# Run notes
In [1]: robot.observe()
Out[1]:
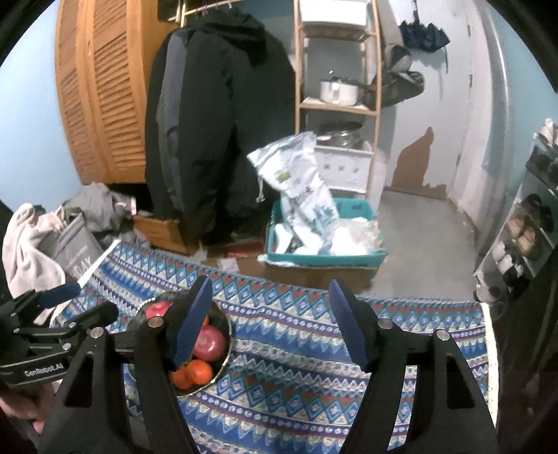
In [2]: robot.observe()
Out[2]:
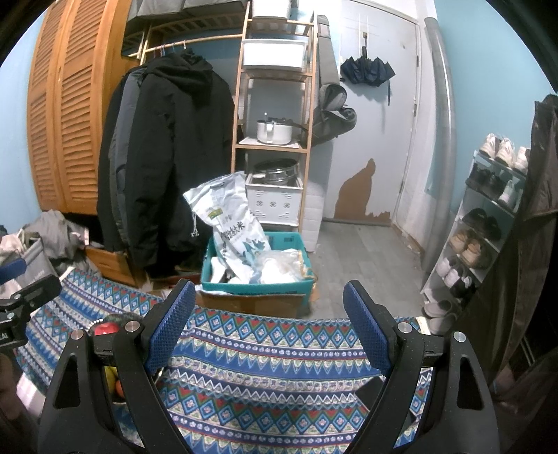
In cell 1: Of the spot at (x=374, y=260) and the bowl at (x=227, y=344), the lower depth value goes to the bowl at (x=227, y=344).
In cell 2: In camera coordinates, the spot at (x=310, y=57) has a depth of 63.5 centimetres.
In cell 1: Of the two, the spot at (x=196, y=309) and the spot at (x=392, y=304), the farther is the spot at (x=392, y=304).
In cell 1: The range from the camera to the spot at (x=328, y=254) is 60.0 centimetres.
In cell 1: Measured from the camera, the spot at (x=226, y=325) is 36.9 centimetres away.
